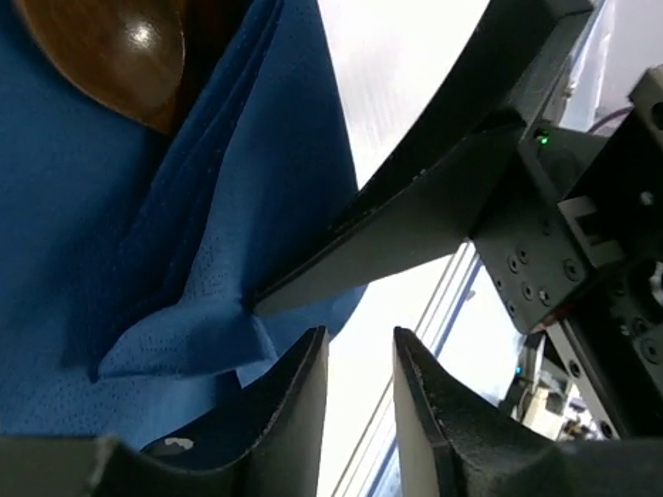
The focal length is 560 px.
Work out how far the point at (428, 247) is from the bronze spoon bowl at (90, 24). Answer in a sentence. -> My estimate is 12 cm.
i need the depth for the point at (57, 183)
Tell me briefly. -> Close to 13 cm.
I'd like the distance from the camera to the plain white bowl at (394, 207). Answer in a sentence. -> I don't see a plain white bowl.
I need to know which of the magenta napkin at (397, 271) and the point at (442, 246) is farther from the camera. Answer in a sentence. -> The camera can't see the magenta napkin from here.
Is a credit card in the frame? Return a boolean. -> False
